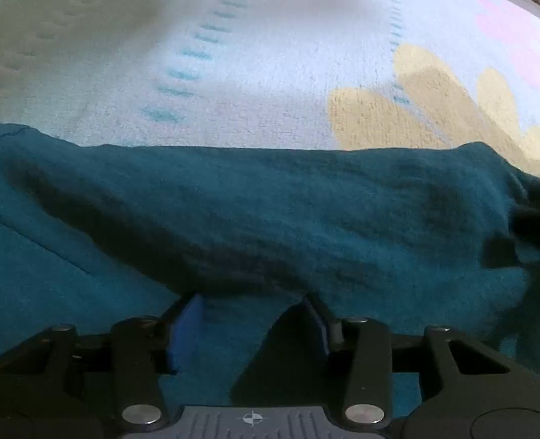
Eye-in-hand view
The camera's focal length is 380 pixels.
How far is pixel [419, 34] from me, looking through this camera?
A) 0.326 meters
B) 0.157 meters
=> A
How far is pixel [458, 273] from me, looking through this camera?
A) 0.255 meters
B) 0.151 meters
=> B
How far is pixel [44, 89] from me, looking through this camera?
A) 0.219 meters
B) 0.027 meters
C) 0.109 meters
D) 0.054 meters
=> A
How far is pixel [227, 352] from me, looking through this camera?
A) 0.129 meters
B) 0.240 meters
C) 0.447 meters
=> A
